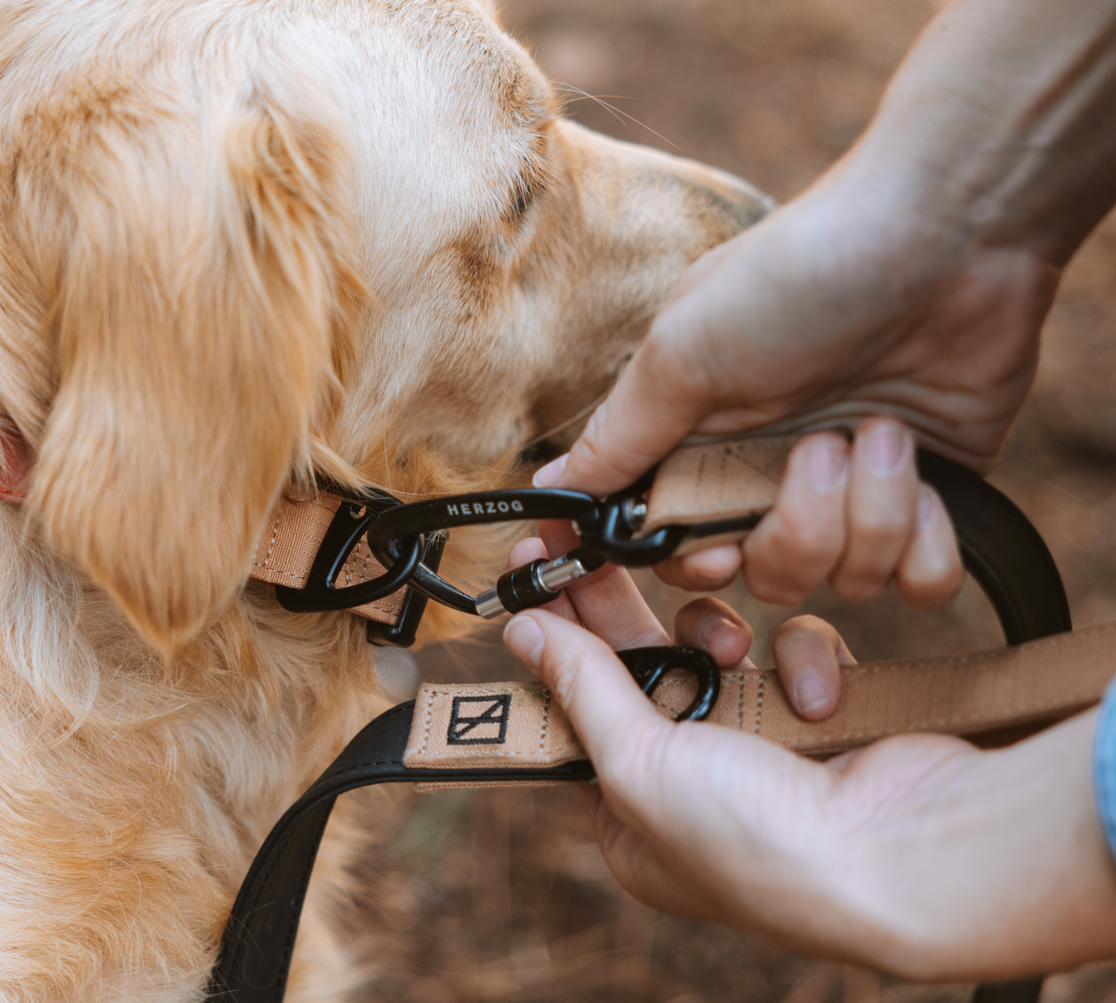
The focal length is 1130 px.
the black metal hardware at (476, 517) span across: 31 mm
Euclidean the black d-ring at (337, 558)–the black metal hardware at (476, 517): 57 mm
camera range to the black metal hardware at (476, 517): 294 mm
